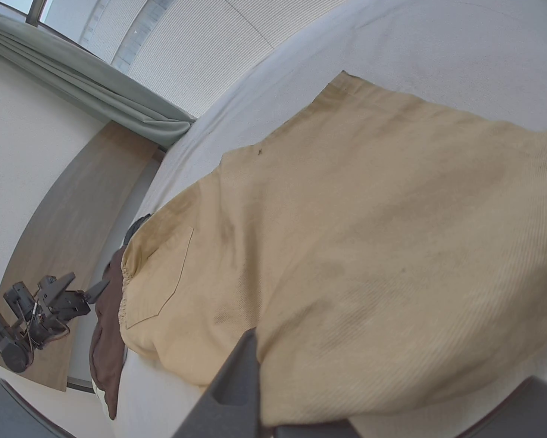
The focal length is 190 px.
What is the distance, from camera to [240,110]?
457mm

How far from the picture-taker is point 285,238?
0.504 feet

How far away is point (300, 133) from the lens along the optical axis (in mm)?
222

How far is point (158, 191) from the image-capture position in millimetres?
664

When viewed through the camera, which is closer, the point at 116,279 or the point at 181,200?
the point at 181,200

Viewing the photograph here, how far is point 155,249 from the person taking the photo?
12.51 inches

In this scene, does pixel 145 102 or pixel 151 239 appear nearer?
pixel 151 239

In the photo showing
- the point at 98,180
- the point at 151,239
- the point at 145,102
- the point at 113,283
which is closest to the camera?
the point at 151,239

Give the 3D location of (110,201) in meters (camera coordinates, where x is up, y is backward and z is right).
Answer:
(0.105, -0.827, -0.863)

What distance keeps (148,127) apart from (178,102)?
249mm

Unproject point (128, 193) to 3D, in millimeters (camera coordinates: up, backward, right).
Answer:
(154, -923, -817)

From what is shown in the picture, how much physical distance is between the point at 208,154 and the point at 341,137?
0.35 meters

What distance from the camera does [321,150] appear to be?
0.18 metres

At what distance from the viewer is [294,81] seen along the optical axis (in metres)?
0.32

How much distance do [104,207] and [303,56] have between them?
1078 millimetres

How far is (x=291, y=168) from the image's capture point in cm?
19.7

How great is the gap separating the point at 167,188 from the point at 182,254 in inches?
15.68

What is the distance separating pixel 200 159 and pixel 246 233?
1.203ft

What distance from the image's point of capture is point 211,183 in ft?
0.88

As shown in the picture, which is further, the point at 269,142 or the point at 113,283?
the point at 113,283

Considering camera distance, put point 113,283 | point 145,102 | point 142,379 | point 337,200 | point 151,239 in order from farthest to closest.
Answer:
1. point 145,102
2. point 113,283
3. point 151,239
4. point 142,379
5. point 337,200

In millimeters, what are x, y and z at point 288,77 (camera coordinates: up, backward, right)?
(297, -356, 34)

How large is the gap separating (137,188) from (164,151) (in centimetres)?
38.4
